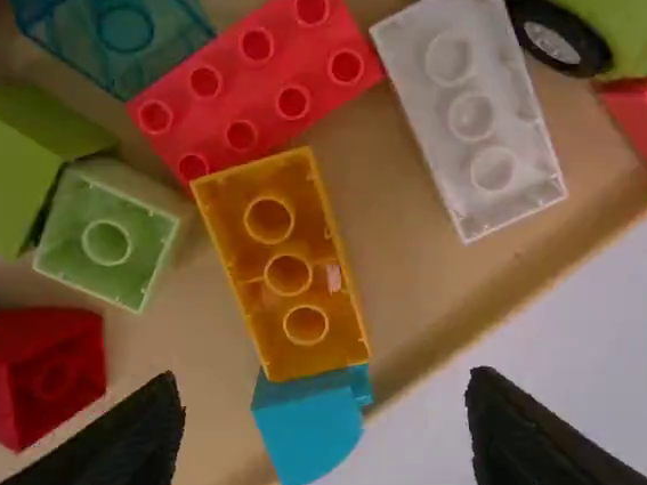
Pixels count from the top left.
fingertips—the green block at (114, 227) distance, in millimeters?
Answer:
74 millimeters
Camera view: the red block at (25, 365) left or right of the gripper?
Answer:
Left
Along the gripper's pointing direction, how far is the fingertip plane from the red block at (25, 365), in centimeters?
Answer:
2.9 centimeters
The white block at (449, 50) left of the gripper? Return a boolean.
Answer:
False
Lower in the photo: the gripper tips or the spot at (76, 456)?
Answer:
The spot at (76, 456)
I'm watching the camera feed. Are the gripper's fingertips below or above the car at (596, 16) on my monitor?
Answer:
Below
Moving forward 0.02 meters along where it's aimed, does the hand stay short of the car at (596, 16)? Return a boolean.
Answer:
True
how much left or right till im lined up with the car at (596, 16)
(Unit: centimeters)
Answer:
6.0 centimeters right
